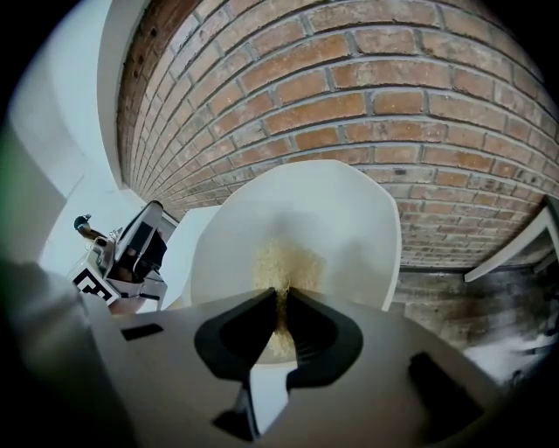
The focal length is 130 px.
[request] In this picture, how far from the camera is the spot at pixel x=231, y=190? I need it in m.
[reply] 0.583 m
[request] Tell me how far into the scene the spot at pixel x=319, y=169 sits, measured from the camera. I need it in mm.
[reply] 213 mm
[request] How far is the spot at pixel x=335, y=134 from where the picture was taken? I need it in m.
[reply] 0.259 m
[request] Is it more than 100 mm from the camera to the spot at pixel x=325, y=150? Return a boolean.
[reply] True
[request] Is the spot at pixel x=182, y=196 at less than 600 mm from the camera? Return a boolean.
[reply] False
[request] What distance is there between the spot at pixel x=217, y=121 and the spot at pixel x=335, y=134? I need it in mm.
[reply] 334 mm
